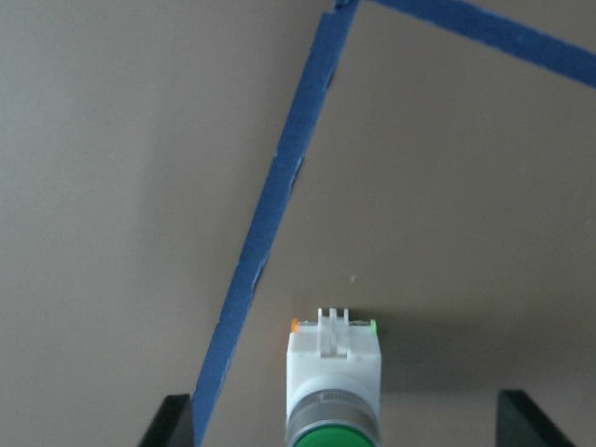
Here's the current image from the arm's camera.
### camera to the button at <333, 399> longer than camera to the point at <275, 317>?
no

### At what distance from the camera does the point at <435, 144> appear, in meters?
around 0.17 meters

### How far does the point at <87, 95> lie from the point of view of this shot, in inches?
around 7 inches

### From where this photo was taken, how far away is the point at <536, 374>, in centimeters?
around 19 centimeters

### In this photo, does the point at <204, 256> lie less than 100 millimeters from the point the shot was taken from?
no

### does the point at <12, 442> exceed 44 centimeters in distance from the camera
no

